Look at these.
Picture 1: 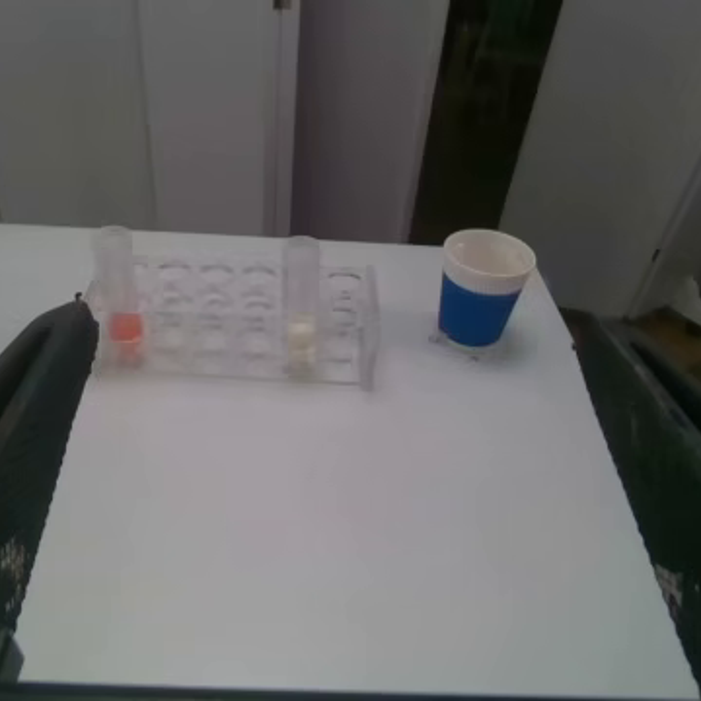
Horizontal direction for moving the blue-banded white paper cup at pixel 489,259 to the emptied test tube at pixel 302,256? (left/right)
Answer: left
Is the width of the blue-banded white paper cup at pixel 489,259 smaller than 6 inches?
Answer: yes
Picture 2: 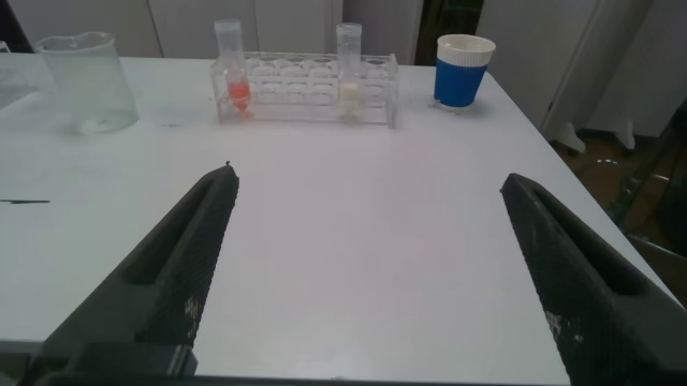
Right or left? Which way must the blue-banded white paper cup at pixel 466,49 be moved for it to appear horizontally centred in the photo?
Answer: left
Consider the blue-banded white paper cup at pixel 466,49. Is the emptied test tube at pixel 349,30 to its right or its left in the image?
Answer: left
